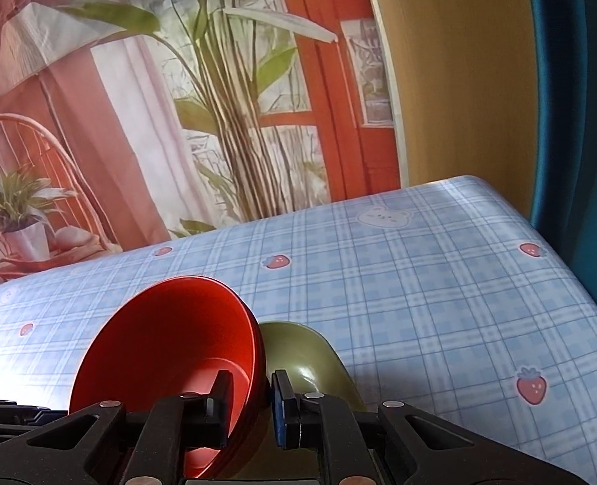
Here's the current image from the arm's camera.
Depth comparison of the surface at (360, 28) and the surface at (404, 170): the farther is the surface at (404, 170).
Seen from the camera, the surface at (470, 204) lies at a depth of 41.0 centimeters.
The surface at (278, 237) and the surface at (538, 382) differ in depth, and the closer of them is the surface at (538, 382).
The actual distance between the surface at (526, 428) and the surface at (360, 28) is close to 45.6 centimeters.
The surface at (526, 428) sits 17.9 centimeters from the camera.
From the viewpoint of this photo, the surface at (351, 300) is 31.7 centimeters away.
